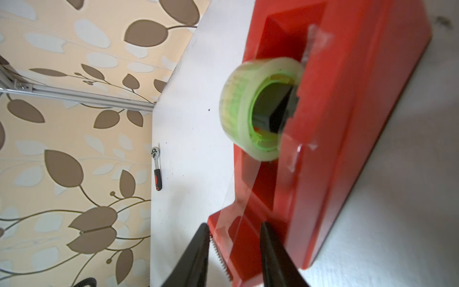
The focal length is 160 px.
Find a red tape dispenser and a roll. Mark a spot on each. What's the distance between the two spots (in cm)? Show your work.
Red tape dispenser: at (313, 90), depth ≈ 5.6 cm
Roll: at (259, 73), depth ≈ 6.5 cm
Offset in the image plane ≈ 2.0 cm
Depth offset = 6.5 − 5.6 = 0.9 cm
Total distance = √(offset in the image plane² + depth offset²) = √(2.0² + 0.9²) = 2.2 cm
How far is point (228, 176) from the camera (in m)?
0.216
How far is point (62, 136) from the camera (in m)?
0.597
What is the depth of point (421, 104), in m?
0.080
